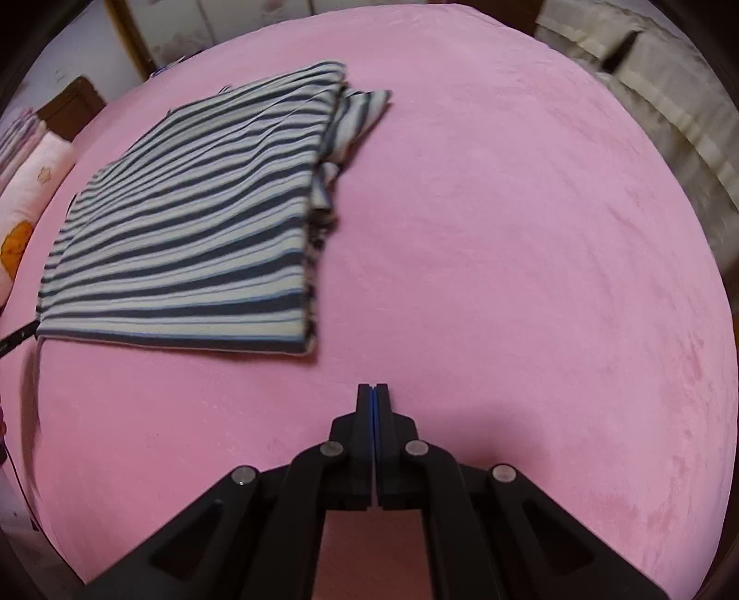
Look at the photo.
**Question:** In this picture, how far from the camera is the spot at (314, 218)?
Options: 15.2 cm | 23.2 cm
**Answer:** 15.2 cm

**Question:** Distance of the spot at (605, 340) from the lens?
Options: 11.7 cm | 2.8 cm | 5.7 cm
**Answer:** 11.7 cm

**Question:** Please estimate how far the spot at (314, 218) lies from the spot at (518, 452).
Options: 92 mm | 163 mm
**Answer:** 163 mm

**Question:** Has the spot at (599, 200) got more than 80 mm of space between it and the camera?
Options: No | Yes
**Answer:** Yes

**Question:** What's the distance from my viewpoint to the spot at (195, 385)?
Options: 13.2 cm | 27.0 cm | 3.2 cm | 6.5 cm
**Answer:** 13.2 cm

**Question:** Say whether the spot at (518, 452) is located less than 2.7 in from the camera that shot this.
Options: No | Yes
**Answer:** No

